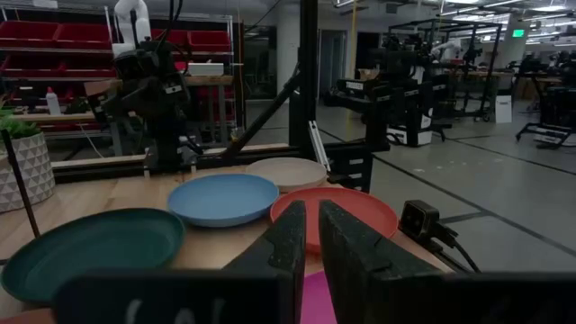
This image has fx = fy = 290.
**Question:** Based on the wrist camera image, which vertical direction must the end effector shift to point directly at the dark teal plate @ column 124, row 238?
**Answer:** down

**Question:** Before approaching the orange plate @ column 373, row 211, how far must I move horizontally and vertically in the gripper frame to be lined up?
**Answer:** 12.7 centimeters right, 18.5 centimeters down

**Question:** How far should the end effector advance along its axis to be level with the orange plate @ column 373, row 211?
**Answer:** about 33.6 centimeters

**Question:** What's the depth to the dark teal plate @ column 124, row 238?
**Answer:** about 43.4 centimeters

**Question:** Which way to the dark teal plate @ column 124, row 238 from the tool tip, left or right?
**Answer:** left

